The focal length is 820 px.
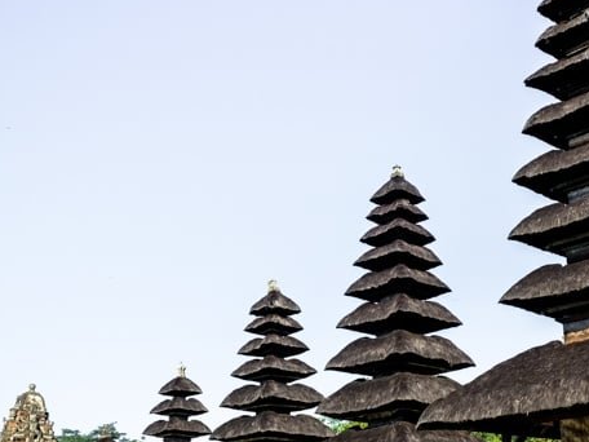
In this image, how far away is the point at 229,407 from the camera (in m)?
35.3

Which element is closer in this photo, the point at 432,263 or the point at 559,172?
the point at 559,172

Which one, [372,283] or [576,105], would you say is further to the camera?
[372,283]

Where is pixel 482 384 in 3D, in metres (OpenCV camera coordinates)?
(4.51, 3.92, 19.22)

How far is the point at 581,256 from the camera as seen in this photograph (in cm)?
1979

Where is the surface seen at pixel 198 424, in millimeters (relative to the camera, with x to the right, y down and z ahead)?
(-4680, 10020, 40652)

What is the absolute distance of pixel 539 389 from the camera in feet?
56.1

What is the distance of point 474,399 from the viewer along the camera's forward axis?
1865 centimetres

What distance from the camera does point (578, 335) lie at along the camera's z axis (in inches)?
751

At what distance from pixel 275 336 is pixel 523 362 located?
18172 mm

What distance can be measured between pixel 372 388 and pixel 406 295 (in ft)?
12.3

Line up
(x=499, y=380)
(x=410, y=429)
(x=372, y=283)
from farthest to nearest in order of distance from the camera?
(x=372, y=283)
(x=410, y=429)
(x=499, y=380)

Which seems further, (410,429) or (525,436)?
(410,429)

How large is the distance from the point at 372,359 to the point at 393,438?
3.36 m

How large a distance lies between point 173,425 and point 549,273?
25.3 m

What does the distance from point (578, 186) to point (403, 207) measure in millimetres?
10157

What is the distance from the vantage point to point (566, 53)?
73.2 ft

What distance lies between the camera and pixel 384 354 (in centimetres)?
2623

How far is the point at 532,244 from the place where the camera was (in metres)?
20.7

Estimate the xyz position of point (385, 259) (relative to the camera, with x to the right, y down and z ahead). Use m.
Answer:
(3.29, 1.37, 29.14)

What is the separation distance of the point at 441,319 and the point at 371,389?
3.81 m

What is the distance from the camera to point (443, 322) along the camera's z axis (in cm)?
2824

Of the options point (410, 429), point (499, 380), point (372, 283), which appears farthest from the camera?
point (372, 283)
